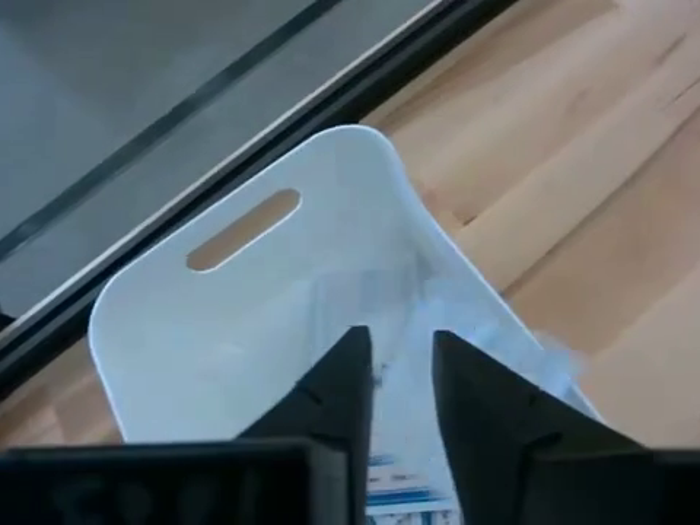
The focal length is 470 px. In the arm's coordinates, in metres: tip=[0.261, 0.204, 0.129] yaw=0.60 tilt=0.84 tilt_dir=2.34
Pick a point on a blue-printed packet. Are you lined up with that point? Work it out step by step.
Blue-printed packet: at (401, 481)
Going straight down, the gripper lands at: (435, 425)
Error right in the image ≈ -0.017 m
Error up in the image ≈ -0.023 m
Image right, in the arm's axes = (cos(yaw), sin(yaw)) = (cos(0.60), sin(0.60)) = (0.825, 0.565)
Image up, in the arm's axes = (-sin(yaw), cos(yaw)) = (-0.565, 0.825)
Move = error right * image right + error up * image up = -0.017 * (0.825, 0.565) + (-0.023) * (-0.565, 0.825) = (-0.001, -0.029) m
Target = tip + move = (0.261, 0.204) + (-0.001, -0.029) = (0.260, 0.175) m
Length of the move = sqrt((-0.001)^2 + (-0.029)^2) = 0.029 m
Lined up (within 0.02 m)? 0.029 >= 0.02, so no
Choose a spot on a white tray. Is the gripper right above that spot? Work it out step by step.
White tray: at (257, 292)
Going straight down, the gripper lands at: (435, 425)
Error right in the image ≈ -0.084 m
Error up in the image ≈ 0.066 m
Image right, in the arm's axes = (cos(yaw), sin(yaw)) = (cos(0.60), sin(0.60)) = (0.825, 0.565)
Image up, in the arm's axes = (-sin(yaw), cos(yaw)) = (-0.565, 0.825)
Move = error right * image right + error up * image up = -0.084 * (0.825, 0.565) + 0.066 * (-0.565, 0.825) = (-0.107, 0.007) m
Target = tip + move = (0.261, 0.204) + (-0.107, 0.007) = (0.154, 0.211) m
Length of the move = sqrt((-0.107)^2 + 0.007^2) = 0.107 m
Lined up (within 0.02 m)? 0.107 >= 0.02, so no
